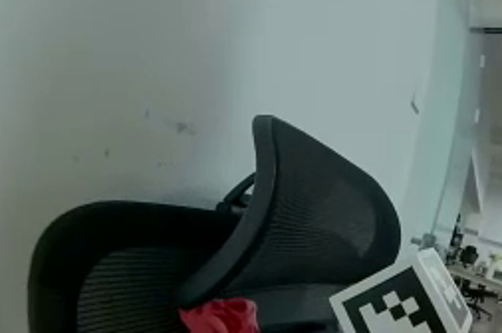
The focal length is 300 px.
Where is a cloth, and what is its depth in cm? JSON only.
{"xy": [223, 318], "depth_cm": 24.5}
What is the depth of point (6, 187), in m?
0.233
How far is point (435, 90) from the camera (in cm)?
95.4
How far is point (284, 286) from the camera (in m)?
0.346
